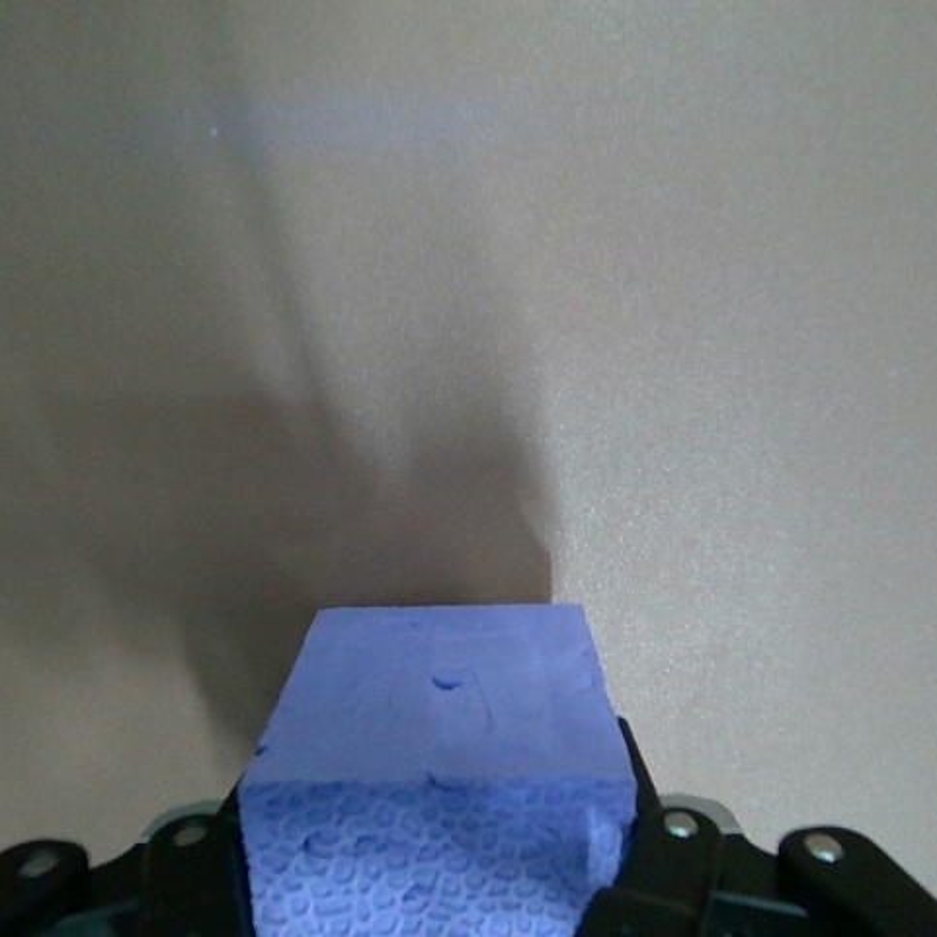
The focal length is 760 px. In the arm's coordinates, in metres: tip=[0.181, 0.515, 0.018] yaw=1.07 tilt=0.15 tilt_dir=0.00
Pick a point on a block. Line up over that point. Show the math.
Block: pixel (440, 785)
Going straight down, the gripper lands at: (450, 691)
Offset right in the image ≈ -0.002 m
Offset up in the image ≈ 0.029 m, after correcting for the viewing angle (in raw pixels, the point is below the landing spot)
Image right, in the arm's axes = (cos(yaw), sin(yaw)) = (cos(1.07), sin(1.07)) = (0.480, 0.877)
Image up, in the arm's axes = (-sin(yaw), cos(yaw)) = (-0.877, 0.480)
Move = offset right · image right + offset up · image up = -0.002 · (0.480, 0.877) + 0.029 · (-0.877, 0.480) = (-0.026, 0.012) m
Target = tip + move = (0.181, 0.515) + (-0.026, 0.012) = (0.155, 0.527) m
Length of the move = √((-0.026)² + 0.012²) = 0.029 m
Lined up to begin with (within 0.02 m)? 0.029 ≥ 0.02, so no
